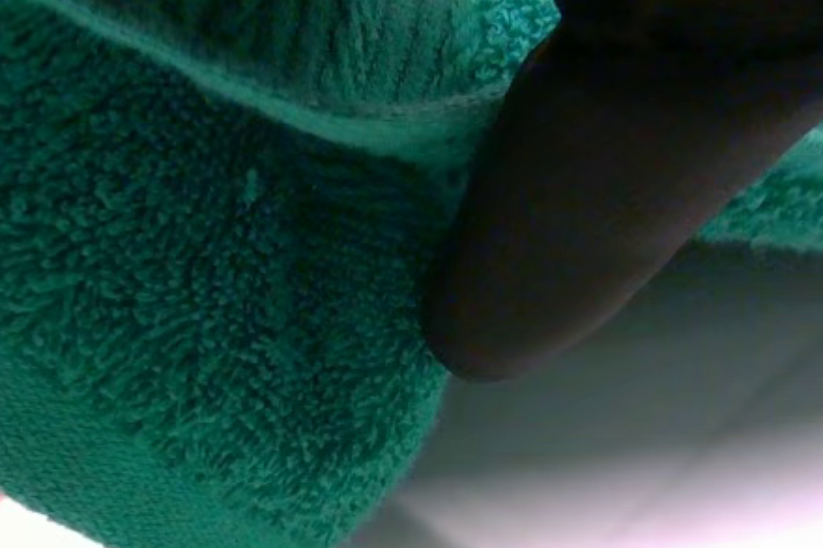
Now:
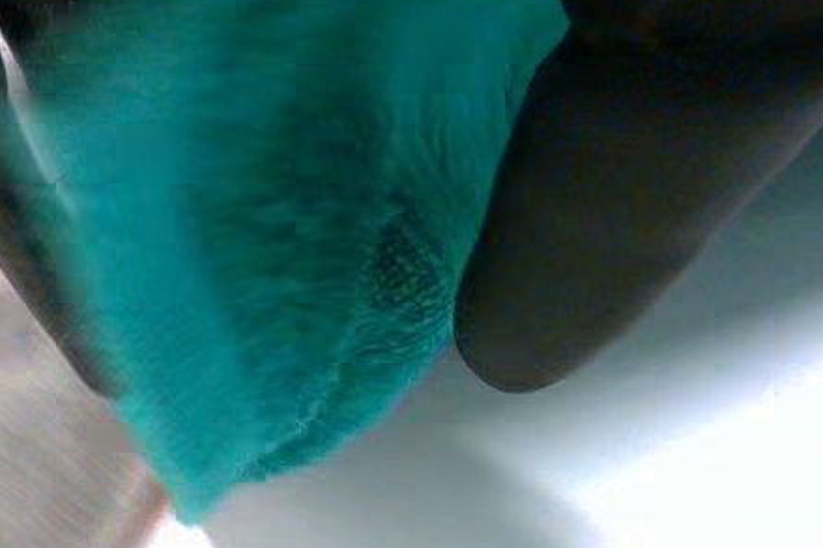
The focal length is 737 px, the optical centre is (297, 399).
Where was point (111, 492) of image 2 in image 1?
out of view
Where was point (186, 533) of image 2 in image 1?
out of view
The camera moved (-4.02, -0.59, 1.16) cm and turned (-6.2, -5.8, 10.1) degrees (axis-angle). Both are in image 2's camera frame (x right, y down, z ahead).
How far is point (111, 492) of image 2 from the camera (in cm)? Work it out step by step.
Same point in image 1: out of view, so can't triangulate
Estimated depth ≈ 26.9 cm
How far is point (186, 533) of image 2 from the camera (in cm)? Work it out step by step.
Same point in image 1: out of view, so can't triangulate
Estimated depth ≈ 26.3 cm
